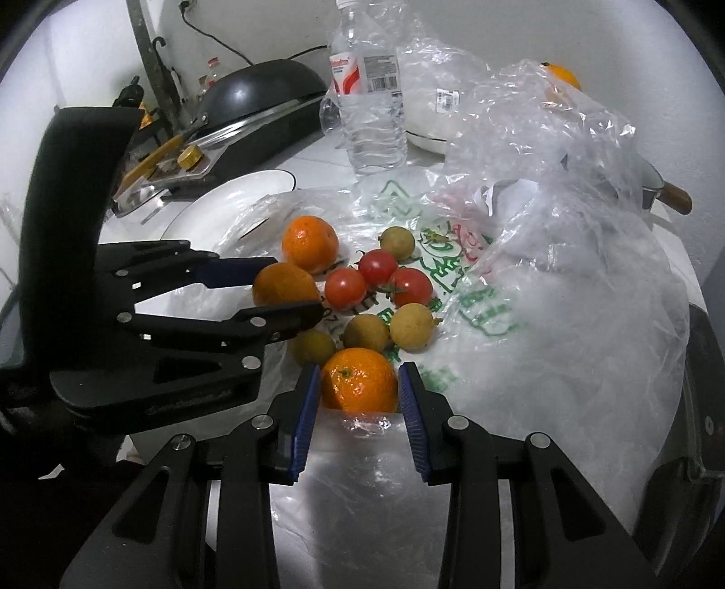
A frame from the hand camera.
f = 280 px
Prompt: I'm checking: the spot at pixel (x=271, y=141) further than 0.7 meters from the camera? True or false?
Response: false

Prompt: Which of the spot at pixel (x=470, y=111) or the spot at pixel (x=179, y=272) is the shorter distance from the camera?
Response: Of the spot at pixel (x=470, y=111) and the spot at pixel (x=179, y=272), nearest the camera position is the spot at pixel (x=179, y=272).

Prompt: Say the depth of the spot at pixel (x=373, y=392). Report lengths in metres.
Response: The camera is separated from the spot at pixel (x=373, y=392) by 0.114 meters.

